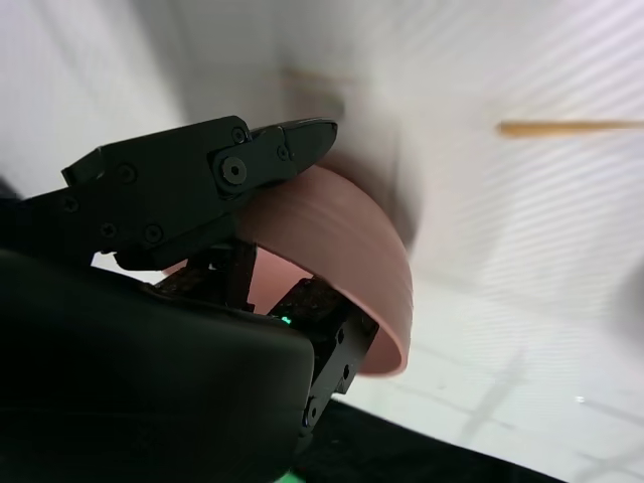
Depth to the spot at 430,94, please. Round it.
Approx. 13 cm
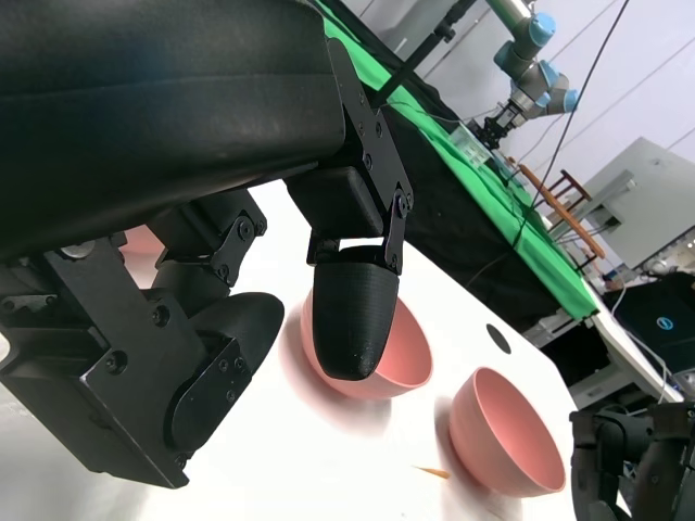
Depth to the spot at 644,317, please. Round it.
Approx. 149 cm
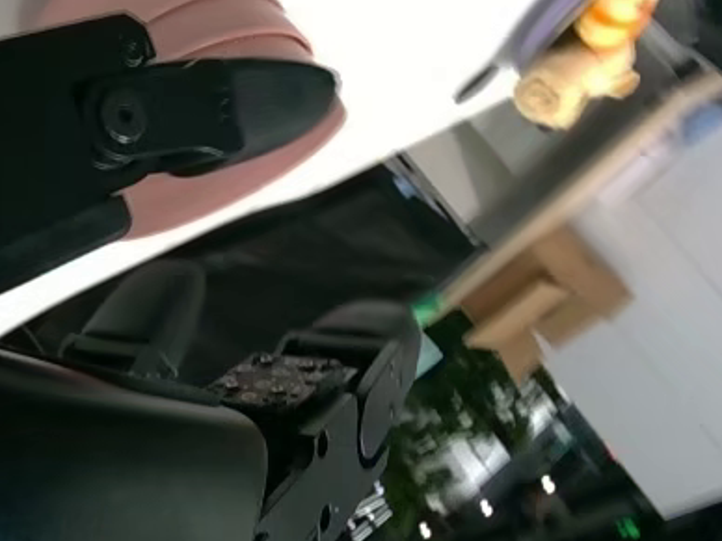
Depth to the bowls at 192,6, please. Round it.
Approx. 25 cm
